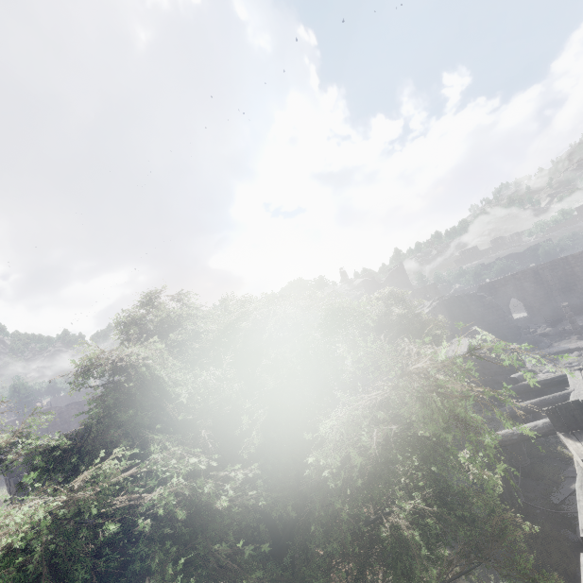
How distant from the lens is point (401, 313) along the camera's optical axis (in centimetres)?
1654

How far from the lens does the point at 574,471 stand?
10454 millimetres

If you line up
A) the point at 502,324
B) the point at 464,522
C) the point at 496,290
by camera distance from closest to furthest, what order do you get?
the point at 464,522 < the point at 502,324 < the point at 496,290

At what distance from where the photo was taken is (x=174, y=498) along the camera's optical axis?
277 cm

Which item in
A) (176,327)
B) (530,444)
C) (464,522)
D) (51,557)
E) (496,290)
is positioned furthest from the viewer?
(496,290)

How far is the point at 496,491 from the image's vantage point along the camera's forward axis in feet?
14.6

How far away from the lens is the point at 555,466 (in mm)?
11014

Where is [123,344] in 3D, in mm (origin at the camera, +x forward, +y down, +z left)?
(7768, 1380, 4342)

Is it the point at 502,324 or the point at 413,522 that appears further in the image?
the point at 502,324

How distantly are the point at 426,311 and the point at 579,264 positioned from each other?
2154 centimetres

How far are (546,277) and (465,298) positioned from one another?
11793 millimetres

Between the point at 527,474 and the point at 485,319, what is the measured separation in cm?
2638

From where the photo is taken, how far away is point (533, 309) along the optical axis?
126ft

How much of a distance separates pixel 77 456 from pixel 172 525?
2.08m

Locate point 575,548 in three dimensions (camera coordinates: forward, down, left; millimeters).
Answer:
(7815, 6717, -7420)

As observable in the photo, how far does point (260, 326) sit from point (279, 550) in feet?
11.7

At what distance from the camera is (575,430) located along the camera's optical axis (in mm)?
7307

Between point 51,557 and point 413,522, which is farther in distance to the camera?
point 413,522

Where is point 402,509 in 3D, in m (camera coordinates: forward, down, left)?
(4.55, 3.32, -1.69)

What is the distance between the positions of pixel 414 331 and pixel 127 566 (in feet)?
58.7

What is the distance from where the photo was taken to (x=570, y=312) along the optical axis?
2705 centimetres

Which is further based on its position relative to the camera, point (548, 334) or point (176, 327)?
point (548, 334)

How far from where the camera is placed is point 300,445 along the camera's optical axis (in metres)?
4.70
